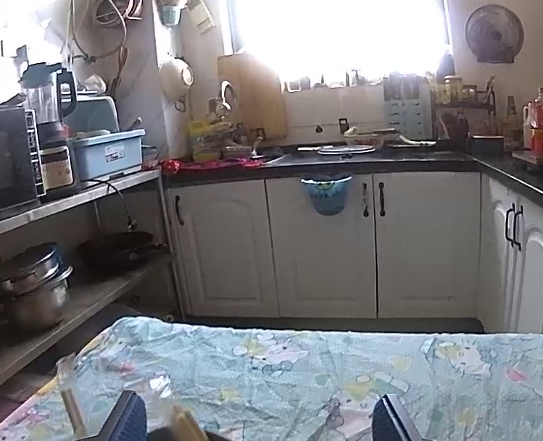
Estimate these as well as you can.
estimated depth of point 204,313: 6 ft
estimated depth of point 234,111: 7 ft
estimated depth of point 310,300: 6 ft
